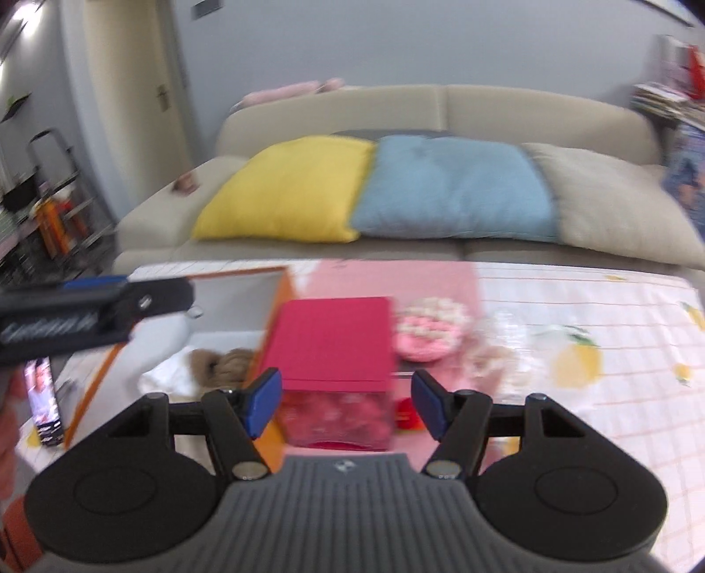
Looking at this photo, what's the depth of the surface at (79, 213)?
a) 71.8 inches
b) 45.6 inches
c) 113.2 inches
a)
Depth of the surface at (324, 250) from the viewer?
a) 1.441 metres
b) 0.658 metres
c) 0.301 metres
b)
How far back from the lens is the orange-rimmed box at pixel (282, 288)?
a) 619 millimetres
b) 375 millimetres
b)
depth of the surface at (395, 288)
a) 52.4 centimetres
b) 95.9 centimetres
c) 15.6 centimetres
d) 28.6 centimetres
a)
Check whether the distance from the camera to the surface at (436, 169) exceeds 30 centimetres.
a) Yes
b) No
a)
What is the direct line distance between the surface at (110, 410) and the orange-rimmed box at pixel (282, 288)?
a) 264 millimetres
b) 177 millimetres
a)
